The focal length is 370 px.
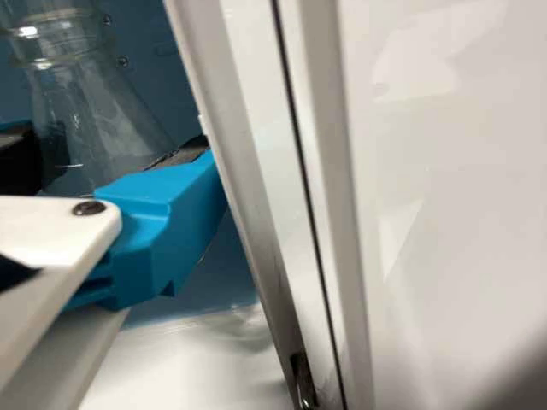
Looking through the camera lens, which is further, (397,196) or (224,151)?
(224,151)

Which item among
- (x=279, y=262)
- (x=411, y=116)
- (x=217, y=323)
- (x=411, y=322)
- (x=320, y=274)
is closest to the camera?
(x=411, y=116)

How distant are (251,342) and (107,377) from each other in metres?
0.10

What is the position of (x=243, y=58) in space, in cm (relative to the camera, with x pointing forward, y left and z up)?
(9.4, 0.7, 3.7)

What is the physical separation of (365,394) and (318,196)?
7.3 centimetres

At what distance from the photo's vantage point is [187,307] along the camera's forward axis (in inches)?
11.00

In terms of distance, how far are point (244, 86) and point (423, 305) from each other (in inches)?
2.74

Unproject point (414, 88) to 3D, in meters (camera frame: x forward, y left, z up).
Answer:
(0.058, -0.022, 0.018)

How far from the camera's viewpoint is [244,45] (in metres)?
0.09

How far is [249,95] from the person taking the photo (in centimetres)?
10.0

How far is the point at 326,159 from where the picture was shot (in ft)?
0.25

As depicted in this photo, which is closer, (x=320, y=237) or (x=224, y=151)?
(x=320, y=237)

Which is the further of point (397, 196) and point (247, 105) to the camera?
point (247, 105)

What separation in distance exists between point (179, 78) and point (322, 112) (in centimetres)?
25.0

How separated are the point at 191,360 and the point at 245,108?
19.5cm

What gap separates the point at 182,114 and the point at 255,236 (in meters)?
0.20

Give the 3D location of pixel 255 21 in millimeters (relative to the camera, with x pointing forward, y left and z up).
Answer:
(80, 3, 39)

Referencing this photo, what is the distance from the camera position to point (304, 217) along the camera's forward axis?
0.10 meters

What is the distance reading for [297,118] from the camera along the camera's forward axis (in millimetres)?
79

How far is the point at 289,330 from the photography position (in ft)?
0.54

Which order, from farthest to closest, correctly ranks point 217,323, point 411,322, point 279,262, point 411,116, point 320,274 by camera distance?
point 217,323, point 279,262, point 320,274, point 411,322, point 411,116

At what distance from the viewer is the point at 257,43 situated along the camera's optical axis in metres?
0.08

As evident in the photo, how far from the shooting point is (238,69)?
100mm
